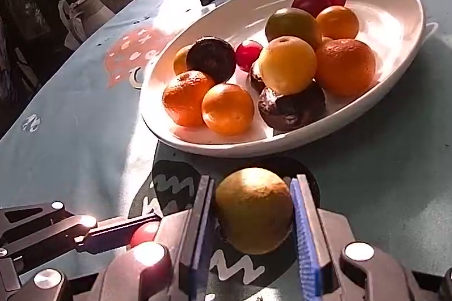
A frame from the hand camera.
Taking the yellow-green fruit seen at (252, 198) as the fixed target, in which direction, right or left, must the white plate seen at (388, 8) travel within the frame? Left.
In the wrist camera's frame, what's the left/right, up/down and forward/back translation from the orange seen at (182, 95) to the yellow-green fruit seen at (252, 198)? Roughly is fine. 5 centimeters right, then 3 centimeters down, then 15 centimeters back.
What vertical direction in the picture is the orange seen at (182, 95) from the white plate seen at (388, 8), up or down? Down.
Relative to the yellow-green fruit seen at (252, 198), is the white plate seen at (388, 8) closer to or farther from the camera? Farther.
